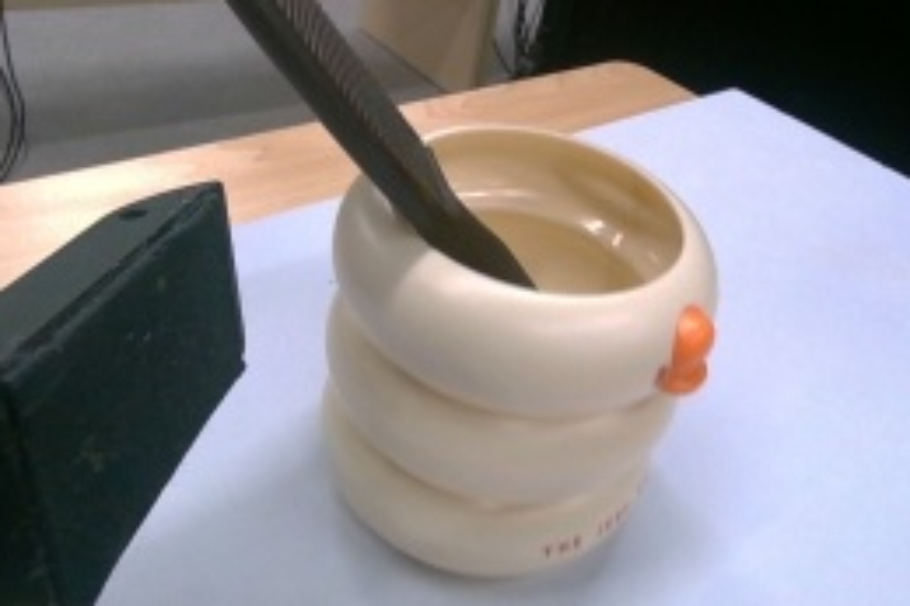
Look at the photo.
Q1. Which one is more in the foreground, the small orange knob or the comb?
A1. It looks like the comb is nearer.

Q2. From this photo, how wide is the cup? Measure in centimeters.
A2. Something like 10.0 cm.

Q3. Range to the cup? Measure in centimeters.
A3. The depth is 17.0 cm.

